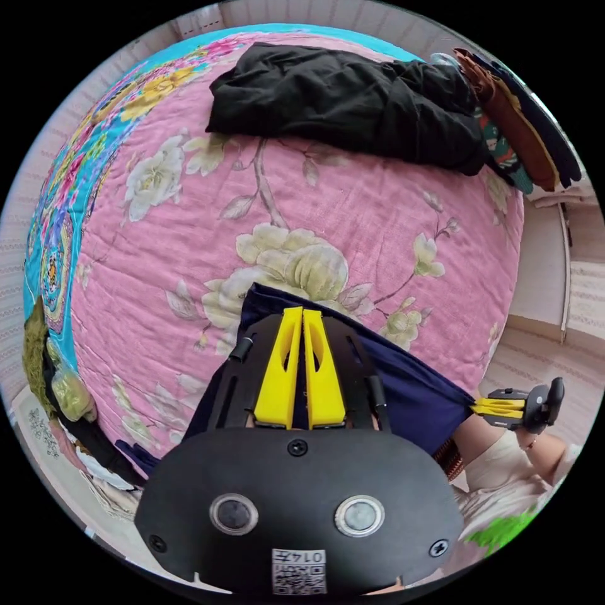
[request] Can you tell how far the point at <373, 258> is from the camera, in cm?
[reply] 19.5
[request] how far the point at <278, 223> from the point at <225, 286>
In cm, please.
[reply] 9.1
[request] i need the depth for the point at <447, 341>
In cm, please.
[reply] 22.0
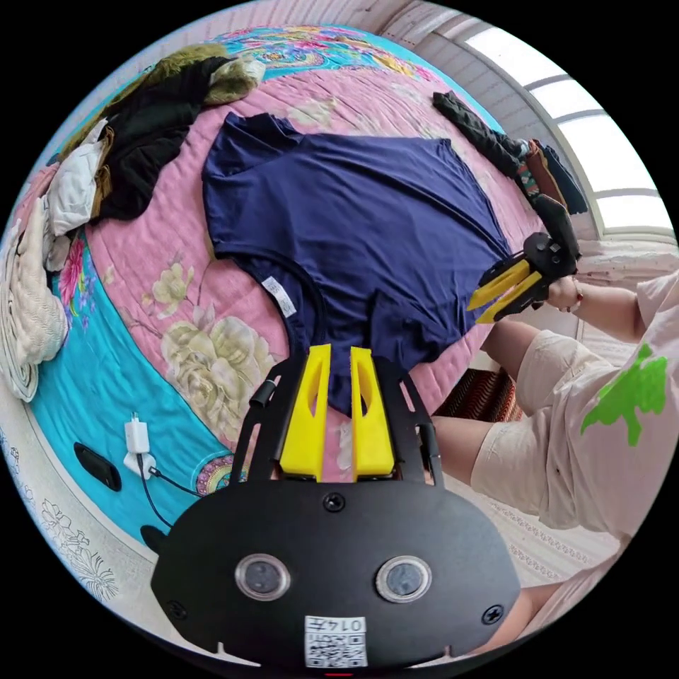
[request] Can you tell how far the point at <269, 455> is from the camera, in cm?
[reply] 6.2
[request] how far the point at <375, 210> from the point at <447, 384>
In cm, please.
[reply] 38.7
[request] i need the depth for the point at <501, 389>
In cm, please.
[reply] 63.4
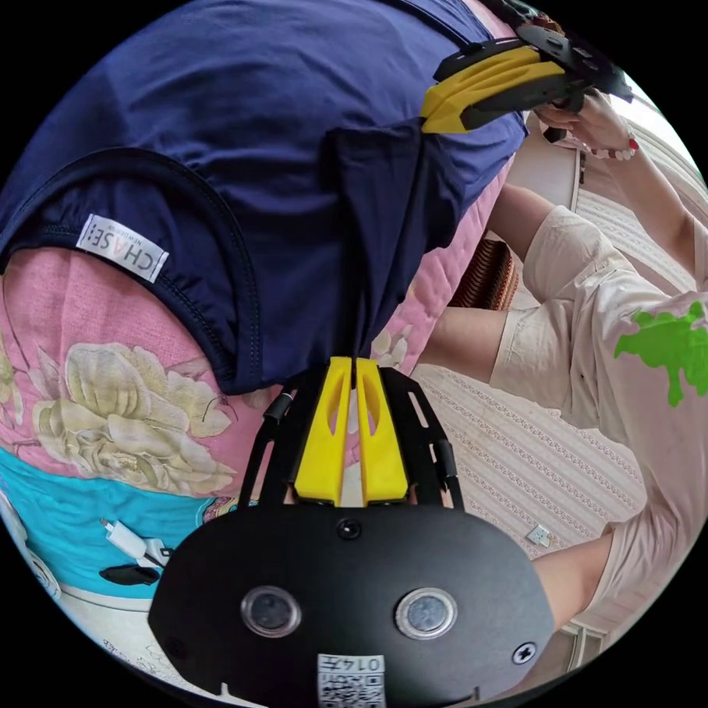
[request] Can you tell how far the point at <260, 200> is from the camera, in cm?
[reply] 9.8
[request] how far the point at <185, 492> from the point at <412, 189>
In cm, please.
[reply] 35.8
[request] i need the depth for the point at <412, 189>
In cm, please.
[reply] 15.2
